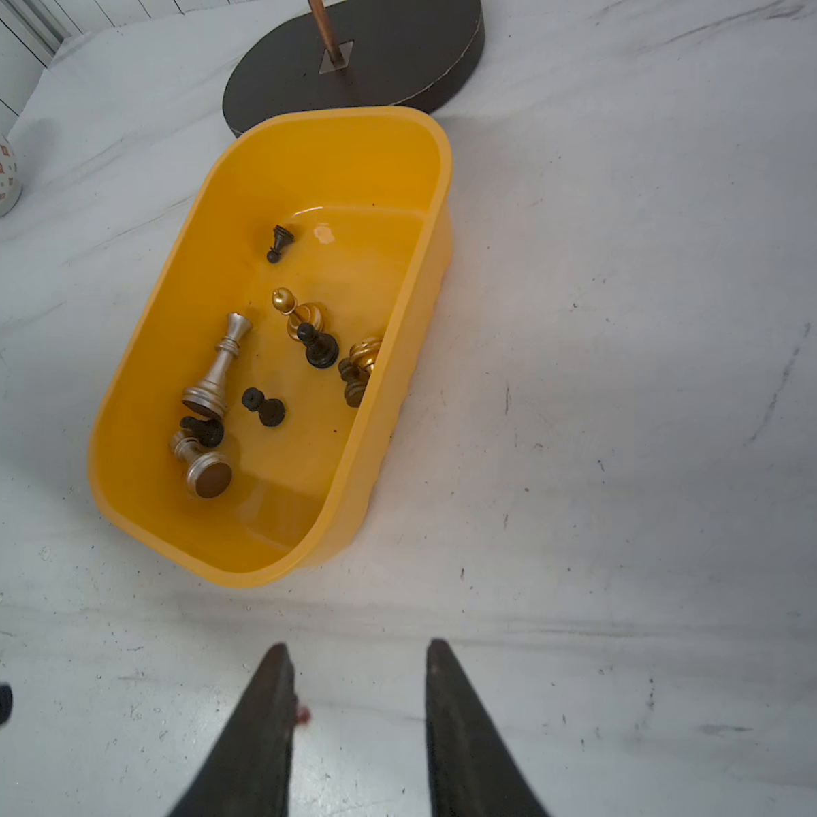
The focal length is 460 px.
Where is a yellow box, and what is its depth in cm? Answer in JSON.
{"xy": [347, 174], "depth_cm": 29.6}
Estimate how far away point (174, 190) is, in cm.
41.9
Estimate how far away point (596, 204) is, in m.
0.256
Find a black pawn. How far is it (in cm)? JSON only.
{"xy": [320, 344], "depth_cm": 28.0}
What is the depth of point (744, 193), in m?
0.228
